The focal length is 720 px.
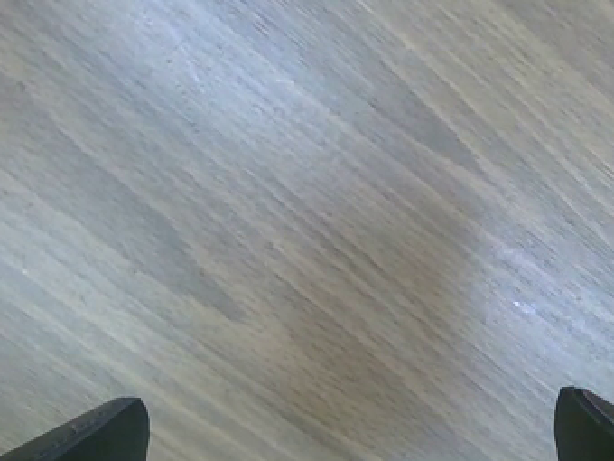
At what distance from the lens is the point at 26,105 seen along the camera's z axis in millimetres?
223

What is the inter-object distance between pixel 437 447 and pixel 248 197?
98 millimetres

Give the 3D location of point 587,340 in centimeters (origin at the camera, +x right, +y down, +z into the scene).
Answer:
(8.7, 3.4, 21.3)

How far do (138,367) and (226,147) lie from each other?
0.241 ft

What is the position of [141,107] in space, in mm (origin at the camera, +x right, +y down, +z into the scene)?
(-48, -35, 221)

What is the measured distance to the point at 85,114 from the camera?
22.2 cm

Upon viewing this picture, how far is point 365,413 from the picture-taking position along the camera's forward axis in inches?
8.65

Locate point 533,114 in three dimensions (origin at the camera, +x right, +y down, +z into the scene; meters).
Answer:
(0.067, -0.034, 0.211)

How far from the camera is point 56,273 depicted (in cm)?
22.5

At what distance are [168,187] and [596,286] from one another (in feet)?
0.438

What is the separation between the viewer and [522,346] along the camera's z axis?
215mm

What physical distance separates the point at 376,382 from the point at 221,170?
80 millimetres

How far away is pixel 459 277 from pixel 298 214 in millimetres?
52

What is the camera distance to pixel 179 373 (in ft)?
0.735

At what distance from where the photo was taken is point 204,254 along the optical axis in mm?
221

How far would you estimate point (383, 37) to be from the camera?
0.214 metres

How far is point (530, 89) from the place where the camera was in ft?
0.693

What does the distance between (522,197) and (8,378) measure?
0.169 m
